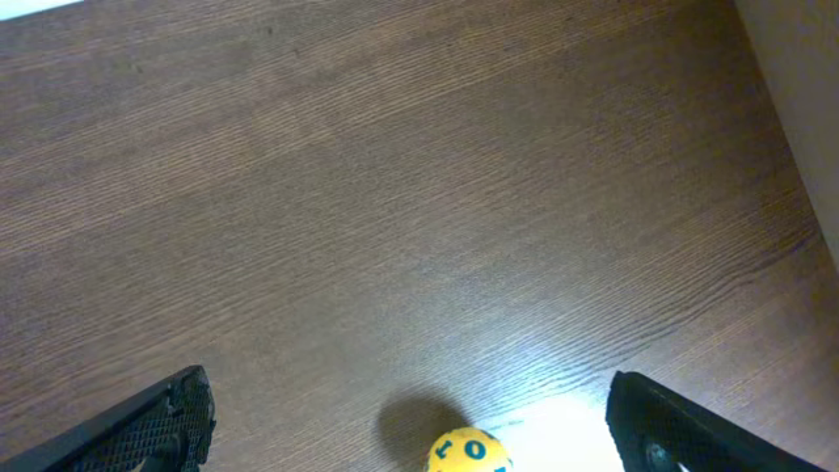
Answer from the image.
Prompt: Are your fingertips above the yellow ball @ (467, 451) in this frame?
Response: yes

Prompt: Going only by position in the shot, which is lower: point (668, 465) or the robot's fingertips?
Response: point (668, 465)

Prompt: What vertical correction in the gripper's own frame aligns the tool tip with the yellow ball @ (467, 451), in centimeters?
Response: down by 17.9 cm

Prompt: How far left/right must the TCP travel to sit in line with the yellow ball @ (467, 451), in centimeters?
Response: right by 3.4 cm

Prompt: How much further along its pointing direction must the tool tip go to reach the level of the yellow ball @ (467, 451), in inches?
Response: 5.0 in

